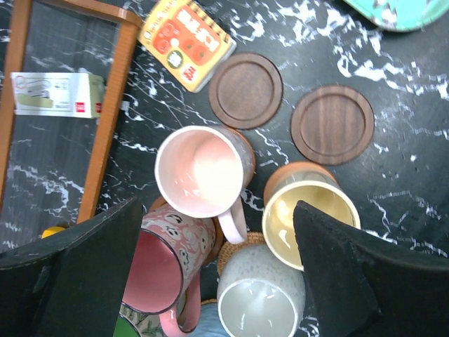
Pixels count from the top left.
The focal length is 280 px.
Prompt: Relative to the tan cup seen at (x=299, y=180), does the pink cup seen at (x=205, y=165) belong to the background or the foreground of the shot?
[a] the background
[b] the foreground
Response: a

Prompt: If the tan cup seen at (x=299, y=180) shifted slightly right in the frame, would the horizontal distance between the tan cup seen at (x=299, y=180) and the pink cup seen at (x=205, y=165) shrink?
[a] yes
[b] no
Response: b

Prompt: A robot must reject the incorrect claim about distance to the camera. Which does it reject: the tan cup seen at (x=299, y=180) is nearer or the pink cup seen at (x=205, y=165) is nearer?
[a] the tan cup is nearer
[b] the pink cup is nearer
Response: b

